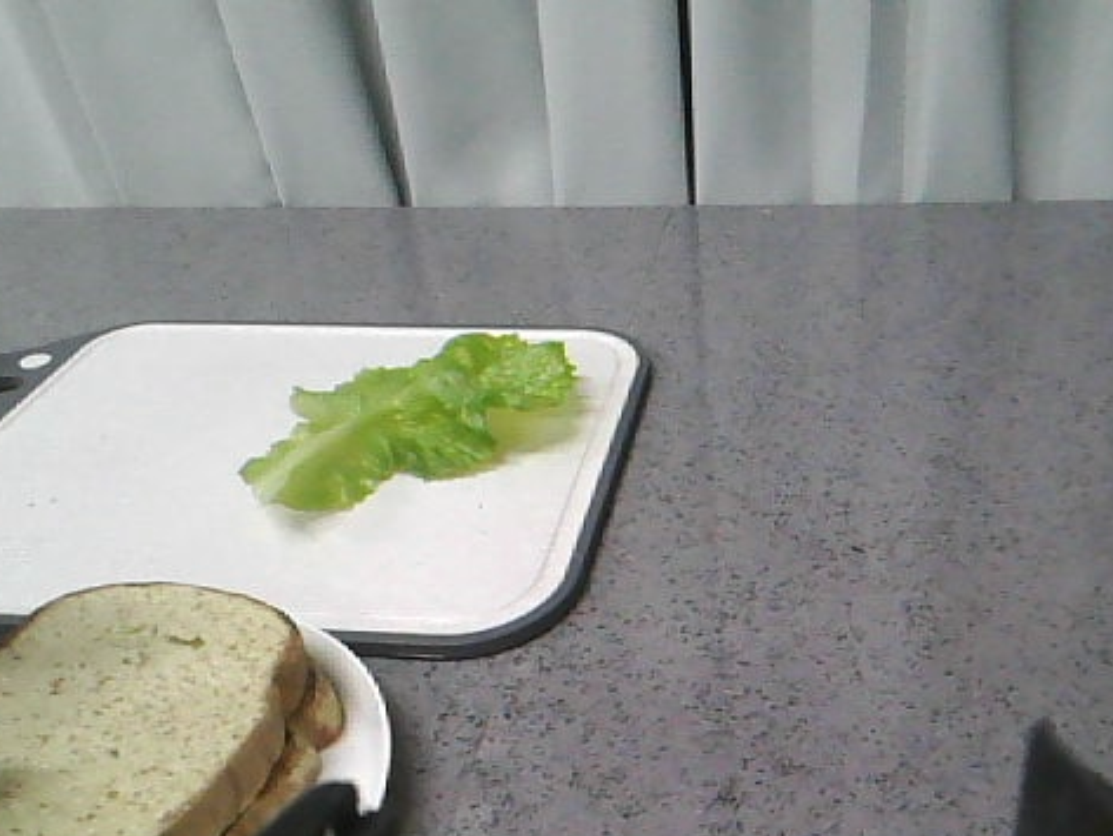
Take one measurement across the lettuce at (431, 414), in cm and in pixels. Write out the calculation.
Real span ~ 15.0 cm
Endpoints: (241, 476), (572, 369)
Span in the image = sqrt((572 - 241)**2 + (476 - 369)**2) = 348 px
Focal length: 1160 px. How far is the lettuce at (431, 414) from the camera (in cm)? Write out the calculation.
Distance from the camera = focal length * real span / span in the image = 1160 * 15.0 / 348 = 50.0 cm
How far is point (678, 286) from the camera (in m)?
0.657
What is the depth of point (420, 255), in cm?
71.2
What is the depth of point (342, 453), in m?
0.495
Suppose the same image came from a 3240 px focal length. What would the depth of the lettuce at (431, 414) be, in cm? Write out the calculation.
Distance from the camera = focal length * real span / span in the image = 3240 * 15.0 / 348 = 139.7 cm
